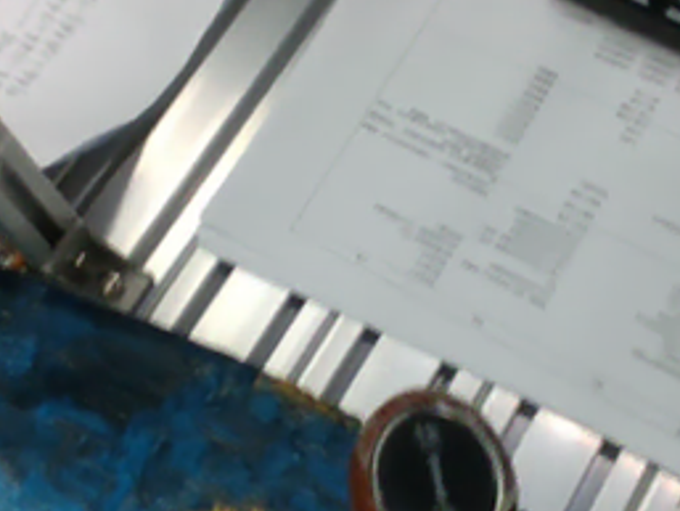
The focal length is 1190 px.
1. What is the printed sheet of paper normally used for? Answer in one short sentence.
It is used to show written information for people to read.
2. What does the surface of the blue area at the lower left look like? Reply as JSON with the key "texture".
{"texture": "mottled"}
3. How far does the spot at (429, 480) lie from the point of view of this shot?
Estimated at 0.280 metres.
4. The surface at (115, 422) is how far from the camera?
I'd estimate 0.551 metres.
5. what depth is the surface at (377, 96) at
Its depth is about 0.602 metres.
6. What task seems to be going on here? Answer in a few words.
Unclear, possibly handling printed papers
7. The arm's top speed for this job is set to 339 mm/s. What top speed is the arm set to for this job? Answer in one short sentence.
The arm's top speed is set to 339 mm/s.
